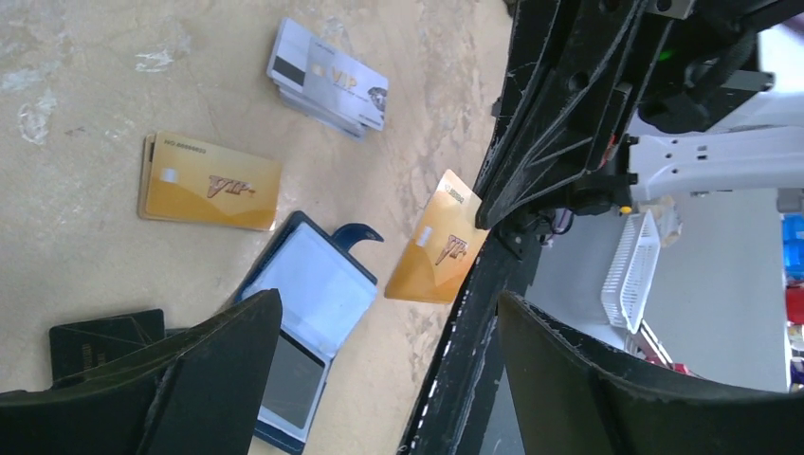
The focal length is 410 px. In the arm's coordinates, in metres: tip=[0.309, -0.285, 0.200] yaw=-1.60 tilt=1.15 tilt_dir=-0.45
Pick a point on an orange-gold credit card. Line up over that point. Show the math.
Orange-gold credit card: pixel (437, 250)
Spot straight below the gripper: (213, 292)
Offset right in the picture: about 0.038 m
Offset up in the picture: about 0.020 m
Picture right, in the arm's axes = (cos(yaw), sin(yaw)) = (cos(-1.60), sin(-1.60)) = (-0.029, -1.000)
Picture up, in the arm's axes = (-sin(yaw), cos(yaw)) = (1.000, -0.029)
Move = offset right * picture right + offset up * picture up = 0.038 * (-0.029, -1.000) + 0.020 * (1.000, -0.029) = (0.019, -0.039) m
Target = tip + move = (0.309, -0.285) + (0.019, -0.039) = (0.328, -0.324) m
Length of the move = sqrt(0.019^2 + (-0.039)^2) = 0.043 m
Lined up before the move (within 0.02 m)? 0.043 >= 0.02, so no
